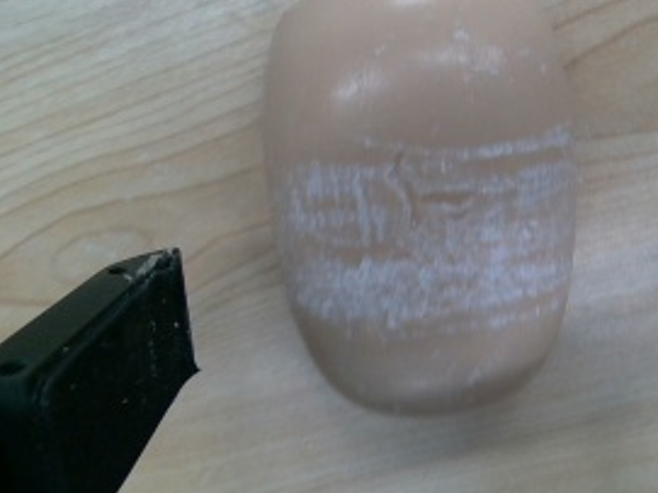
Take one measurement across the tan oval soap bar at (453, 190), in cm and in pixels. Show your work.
Physical size: about 4.6 cm
Edges: (270, 190), (574, 190)
Size in pixels = 574 - 270 = 304 px
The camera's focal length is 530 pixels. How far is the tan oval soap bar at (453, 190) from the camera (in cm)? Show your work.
Distance = focal length * physical size / size in pixels = 530 * 4.6 / 304 = 8.0 cm
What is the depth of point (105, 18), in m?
0.103
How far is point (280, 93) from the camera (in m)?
0.077
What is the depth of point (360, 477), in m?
0.143
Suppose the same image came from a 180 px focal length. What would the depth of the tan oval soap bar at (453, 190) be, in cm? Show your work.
Distance = focal length * physical size / size in pixels = 180 * 4.6 / 304 = 2.7 cm
